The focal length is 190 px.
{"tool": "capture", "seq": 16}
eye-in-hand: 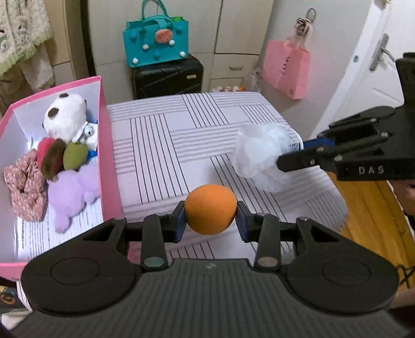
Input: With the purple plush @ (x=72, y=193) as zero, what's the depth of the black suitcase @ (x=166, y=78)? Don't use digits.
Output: Twenty-five inches.
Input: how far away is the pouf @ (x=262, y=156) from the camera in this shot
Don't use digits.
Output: Seven inches.
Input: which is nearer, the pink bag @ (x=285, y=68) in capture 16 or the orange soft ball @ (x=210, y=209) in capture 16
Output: The orange soft ball.
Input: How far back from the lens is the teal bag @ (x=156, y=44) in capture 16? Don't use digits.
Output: Twenty-nine inches.
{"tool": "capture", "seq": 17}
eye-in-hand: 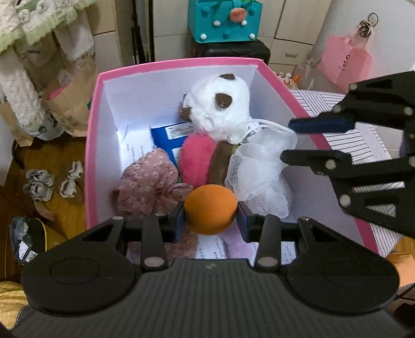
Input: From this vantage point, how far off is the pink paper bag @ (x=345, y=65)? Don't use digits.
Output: Thirty inches.
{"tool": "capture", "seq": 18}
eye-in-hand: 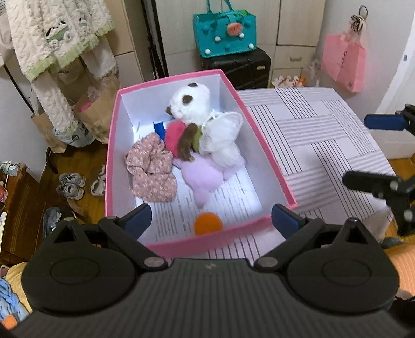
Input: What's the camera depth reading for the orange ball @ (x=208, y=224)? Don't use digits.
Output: Eleven inches.
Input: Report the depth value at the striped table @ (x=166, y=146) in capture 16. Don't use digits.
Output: Thirteen inches.
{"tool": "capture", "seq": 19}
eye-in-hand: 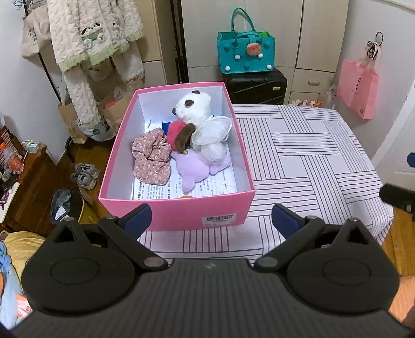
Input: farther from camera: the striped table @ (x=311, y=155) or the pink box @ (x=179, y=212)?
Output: The striped table.
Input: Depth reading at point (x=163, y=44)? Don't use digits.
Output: Forty-two inches.
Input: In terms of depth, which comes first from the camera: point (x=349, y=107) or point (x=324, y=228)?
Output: Point (x=324, y=228).
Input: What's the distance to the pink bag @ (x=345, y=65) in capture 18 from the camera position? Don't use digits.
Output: Thirty inches.
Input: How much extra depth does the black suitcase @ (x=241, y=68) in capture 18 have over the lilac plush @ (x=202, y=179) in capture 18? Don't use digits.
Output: Twenty-three inches.
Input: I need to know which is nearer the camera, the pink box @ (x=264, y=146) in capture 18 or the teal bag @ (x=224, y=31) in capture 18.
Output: The pink box.
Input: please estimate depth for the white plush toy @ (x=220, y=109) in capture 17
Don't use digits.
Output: Seven inches.
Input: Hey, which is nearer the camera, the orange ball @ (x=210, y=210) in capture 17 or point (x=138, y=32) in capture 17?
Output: The orange ball @ (x=210, y=210) in capture 17.
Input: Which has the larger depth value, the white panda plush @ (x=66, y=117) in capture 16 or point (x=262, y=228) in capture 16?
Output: The white panda plush @ (x=66, y=117) in capture 16.
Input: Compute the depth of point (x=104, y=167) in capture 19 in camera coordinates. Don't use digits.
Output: Forty-nine inches.
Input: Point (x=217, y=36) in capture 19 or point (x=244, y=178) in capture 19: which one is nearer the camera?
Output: Point (x=244, y=178) in capture 19.
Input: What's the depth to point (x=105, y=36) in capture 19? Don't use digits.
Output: Twenty-six inches.
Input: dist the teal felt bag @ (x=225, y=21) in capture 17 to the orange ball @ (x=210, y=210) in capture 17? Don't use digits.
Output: Thirty-one inches.
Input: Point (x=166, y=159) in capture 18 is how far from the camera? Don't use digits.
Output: Twelve inches.
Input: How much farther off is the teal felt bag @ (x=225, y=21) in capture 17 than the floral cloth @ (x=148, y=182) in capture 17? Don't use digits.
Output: Eighteen inches.
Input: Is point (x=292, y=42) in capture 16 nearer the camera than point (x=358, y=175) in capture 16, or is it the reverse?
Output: Point (x=358, y=175) in capture 16.
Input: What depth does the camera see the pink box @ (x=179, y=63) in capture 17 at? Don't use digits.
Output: Eight inches.
